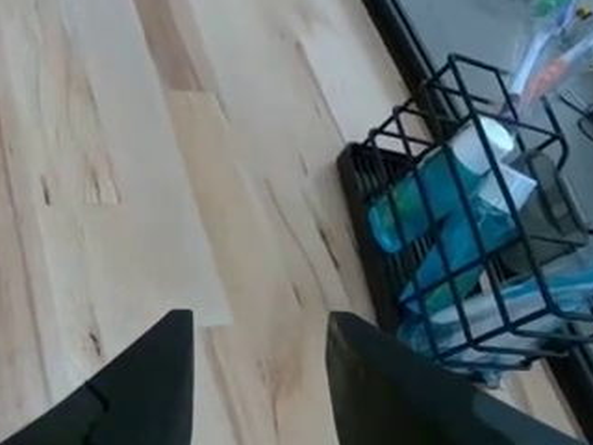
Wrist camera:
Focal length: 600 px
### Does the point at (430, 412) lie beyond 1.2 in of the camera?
yes

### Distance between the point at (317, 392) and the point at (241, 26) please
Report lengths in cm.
approx. 25.8 cm

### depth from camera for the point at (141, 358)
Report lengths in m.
approx. 0.080 m

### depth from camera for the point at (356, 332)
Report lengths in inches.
approx. 3.8 in

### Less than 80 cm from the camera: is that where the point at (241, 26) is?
yes

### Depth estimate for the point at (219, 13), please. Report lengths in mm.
approx. 419 mm

